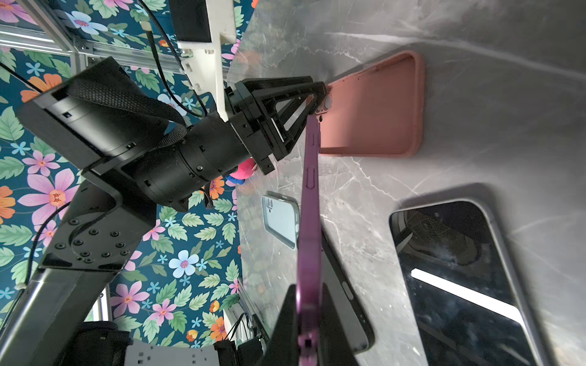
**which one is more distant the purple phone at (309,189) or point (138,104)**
point (138,104)

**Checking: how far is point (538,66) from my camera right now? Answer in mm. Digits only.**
102

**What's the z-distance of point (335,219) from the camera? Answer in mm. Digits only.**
252

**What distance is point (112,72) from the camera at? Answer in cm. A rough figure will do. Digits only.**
15

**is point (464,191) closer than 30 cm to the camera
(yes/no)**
yes

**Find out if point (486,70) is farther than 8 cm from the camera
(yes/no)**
yes

